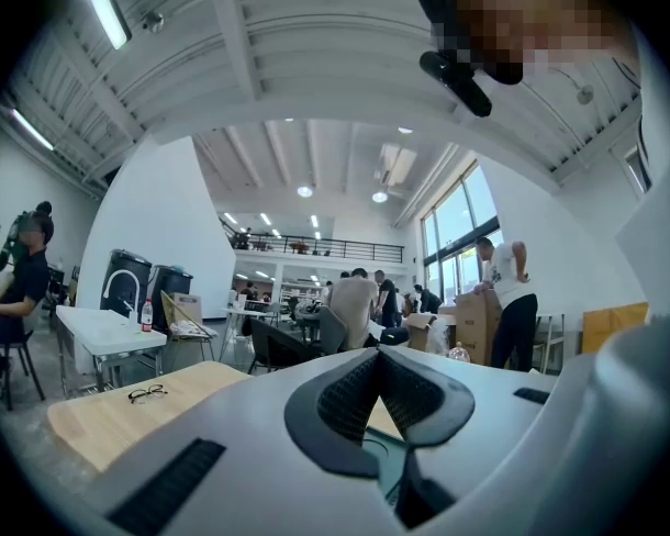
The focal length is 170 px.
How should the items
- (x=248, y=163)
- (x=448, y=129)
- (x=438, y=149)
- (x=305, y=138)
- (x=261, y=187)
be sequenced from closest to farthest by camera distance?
1. (x=448, y=129)
2. (x=438, y=149)
3. (x=305, y=138)
4. (x=248, y=163)
5. (x=261, y=187)

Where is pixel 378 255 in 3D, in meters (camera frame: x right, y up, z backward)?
(1.698, 0.493, -6.355)

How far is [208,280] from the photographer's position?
10.694 ft

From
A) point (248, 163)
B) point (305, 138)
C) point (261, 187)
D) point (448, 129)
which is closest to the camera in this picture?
point (448, 129)

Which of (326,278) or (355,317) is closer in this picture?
(355,317)

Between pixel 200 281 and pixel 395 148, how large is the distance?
18.976 ft

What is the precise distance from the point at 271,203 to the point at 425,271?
6.47 m

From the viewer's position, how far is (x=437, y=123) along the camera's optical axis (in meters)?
0.99

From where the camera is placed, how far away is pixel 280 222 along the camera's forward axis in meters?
6.66

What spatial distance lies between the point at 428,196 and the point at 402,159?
56.45 inches

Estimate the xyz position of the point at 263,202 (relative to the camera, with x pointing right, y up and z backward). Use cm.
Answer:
(-301.7, 273.3, -636.3)

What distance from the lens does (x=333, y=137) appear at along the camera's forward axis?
14.268 ft

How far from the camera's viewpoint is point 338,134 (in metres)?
4.23

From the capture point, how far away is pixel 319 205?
21.158ft

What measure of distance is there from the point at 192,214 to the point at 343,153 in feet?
15.61

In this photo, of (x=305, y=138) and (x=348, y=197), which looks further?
(x=348, y=197)

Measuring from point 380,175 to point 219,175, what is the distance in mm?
6468

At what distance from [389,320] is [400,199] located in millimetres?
5947

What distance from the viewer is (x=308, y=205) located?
6423 mm

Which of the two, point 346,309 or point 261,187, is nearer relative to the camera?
point 346,309

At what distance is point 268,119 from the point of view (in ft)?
3.61

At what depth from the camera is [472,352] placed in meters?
1.40

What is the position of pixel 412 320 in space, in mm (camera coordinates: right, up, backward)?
(1244, -846, -2471)
